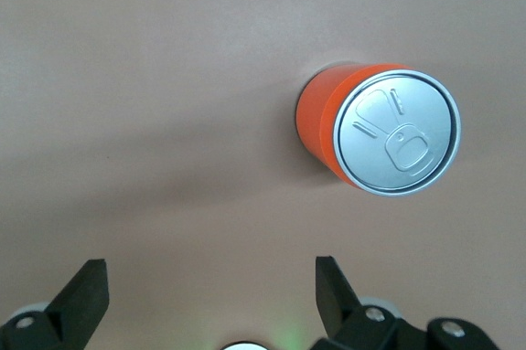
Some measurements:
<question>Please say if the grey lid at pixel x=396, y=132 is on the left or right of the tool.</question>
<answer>Right</answer>
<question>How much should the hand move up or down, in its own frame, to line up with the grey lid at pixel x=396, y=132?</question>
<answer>Up: 27 millimetres</answer>
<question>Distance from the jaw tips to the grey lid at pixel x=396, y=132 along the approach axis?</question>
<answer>Roughly 291 millimetres</answer>
